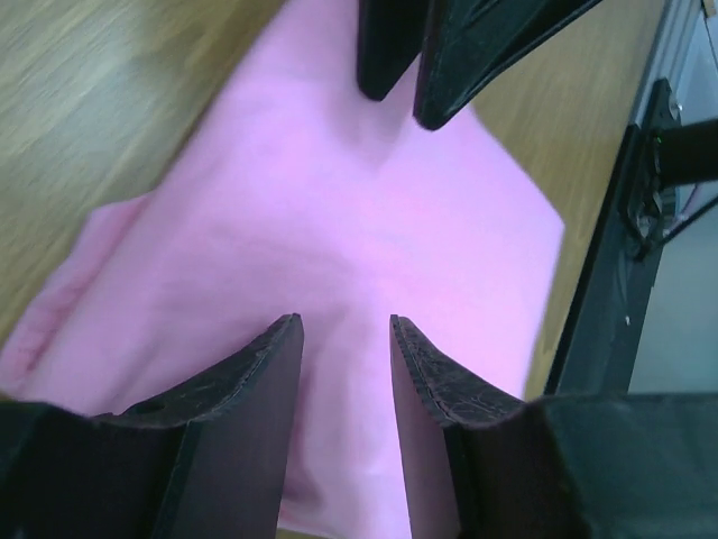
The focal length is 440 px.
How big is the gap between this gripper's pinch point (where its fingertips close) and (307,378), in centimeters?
3.4

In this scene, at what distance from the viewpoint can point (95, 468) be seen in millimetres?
41

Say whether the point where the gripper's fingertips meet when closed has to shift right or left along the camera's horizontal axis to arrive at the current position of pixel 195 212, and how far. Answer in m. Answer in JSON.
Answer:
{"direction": "left", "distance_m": 0.051}

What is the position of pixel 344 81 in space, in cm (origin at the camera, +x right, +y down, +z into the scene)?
(-0.7, -8.4, 18.8)

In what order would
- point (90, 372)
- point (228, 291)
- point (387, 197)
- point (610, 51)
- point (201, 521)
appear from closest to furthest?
point (201, 521)
point (90, 372)
point (228, 291)
point (387, 197)
point (610, 51)

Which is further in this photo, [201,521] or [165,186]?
[165,186]

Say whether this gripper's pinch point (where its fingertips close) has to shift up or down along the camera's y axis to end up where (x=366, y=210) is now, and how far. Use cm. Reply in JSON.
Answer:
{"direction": "up", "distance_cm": 4.5}

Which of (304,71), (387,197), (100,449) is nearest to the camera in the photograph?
(100,449)

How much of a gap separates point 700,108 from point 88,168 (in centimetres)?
73.0

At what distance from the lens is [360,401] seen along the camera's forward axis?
180mm

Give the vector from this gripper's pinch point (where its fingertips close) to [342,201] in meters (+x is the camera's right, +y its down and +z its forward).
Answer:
(-0.002, -0.047, 0.035)

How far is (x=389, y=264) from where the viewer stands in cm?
19.7

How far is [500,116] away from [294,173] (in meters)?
0.168

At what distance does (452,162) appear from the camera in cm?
22.8

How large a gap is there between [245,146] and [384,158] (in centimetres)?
6.6

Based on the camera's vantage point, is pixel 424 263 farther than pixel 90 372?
Yes

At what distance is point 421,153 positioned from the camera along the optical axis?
215 millimetres

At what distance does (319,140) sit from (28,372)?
12.7 cm

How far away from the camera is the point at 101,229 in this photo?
0.136 m

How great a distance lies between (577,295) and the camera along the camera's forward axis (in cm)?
36.0

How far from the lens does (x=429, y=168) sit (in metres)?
0.218

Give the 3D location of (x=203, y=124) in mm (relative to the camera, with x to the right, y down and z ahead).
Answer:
(-57, -54, 156)

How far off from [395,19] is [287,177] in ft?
0.241

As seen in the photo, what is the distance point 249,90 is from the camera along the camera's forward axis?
0.163 m

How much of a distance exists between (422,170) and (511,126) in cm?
10.9

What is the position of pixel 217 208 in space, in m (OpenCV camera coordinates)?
(-0.051, -0.024, 0.153)

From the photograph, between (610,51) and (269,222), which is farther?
(610,51)
